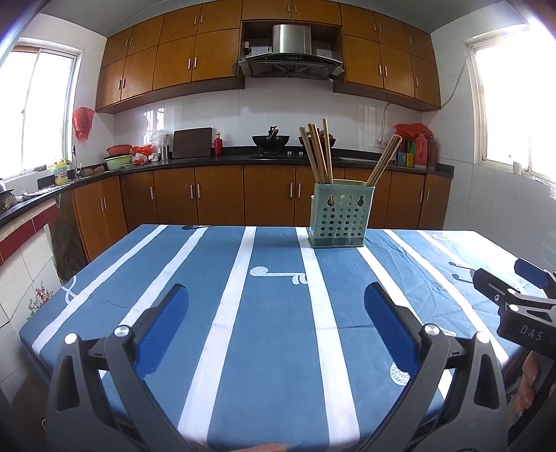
**Along the viewing direction, how far away is the surface at column 341, row 137? [feet]**
Looks like 6.3 ft.

**For the surface at column 385, row 203 and the surface at column 398, row 301, which is farther from the camera?**
The surface at column 385, row 203 is the more distant one.

**how far away is the surface at column 206, row 377 from the camera in this shot
[feet]**
The camera is 0.6 ft from the surface at column 206, row 377.

**Let me know whether the surface at column 344, row 54 is farther from the camera than 2.2 ft.**
yes

**Camera-to-surface at column 144, row 191 range? [feet]**
Its depth is about 4.9 ft.

**Are the camera and the surface at column 331, row 321 more than 1.4 ft apart?**
no

**how far apart the surface at column 344, row 54 and the surface at column 206, row 377
[feet]**
~6.9 ft

**What distance separates the surface at column 385, row 203 from the surface at column 331, row 321? [feet]**
roughly 5.2 ft

